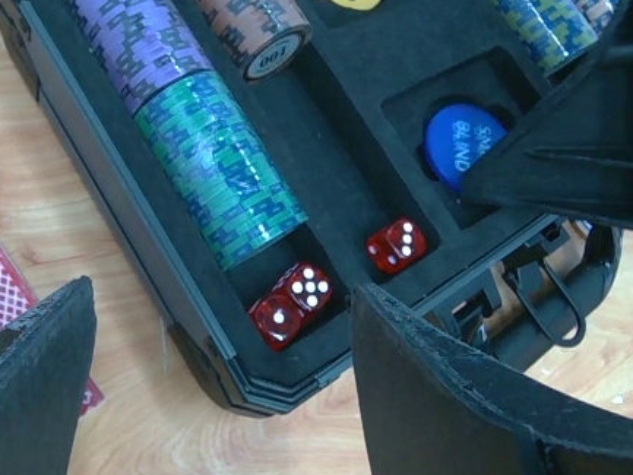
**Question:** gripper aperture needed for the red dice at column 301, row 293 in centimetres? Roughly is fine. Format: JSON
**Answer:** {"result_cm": 2}

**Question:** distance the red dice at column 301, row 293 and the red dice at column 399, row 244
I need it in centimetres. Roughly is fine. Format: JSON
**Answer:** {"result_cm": 5}

